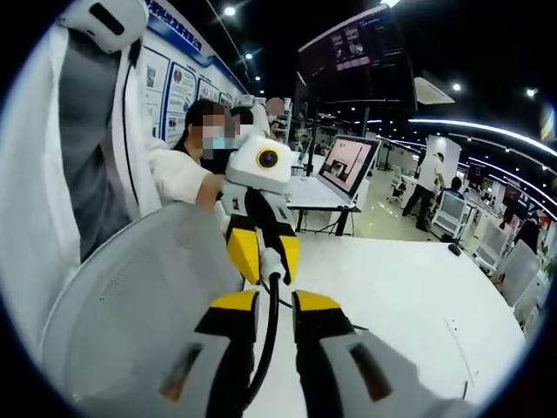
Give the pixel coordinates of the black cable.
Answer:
(271, 326)

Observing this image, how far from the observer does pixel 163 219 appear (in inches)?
9.54

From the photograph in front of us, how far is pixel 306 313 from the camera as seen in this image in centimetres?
7.9

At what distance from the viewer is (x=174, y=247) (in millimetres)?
254

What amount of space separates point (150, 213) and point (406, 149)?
6.112m

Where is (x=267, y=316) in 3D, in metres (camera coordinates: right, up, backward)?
(-0.022, -0.223, -0.337)

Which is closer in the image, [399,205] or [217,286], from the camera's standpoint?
[217,286]

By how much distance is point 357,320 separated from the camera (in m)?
0.336

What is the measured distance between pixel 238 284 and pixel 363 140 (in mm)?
632

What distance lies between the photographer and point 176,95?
158.7cm

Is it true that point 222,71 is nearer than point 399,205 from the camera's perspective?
Yes

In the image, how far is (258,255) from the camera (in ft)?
0.482

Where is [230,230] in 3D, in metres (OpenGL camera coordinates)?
(-0.042, -0.018, -0.156)

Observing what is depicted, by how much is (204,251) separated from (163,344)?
0.638 feet

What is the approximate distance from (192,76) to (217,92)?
888mm

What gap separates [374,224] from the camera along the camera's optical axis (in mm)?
2653

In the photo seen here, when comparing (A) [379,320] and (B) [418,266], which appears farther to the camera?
(B) [418,266]

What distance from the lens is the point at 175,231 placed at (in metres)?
0.263
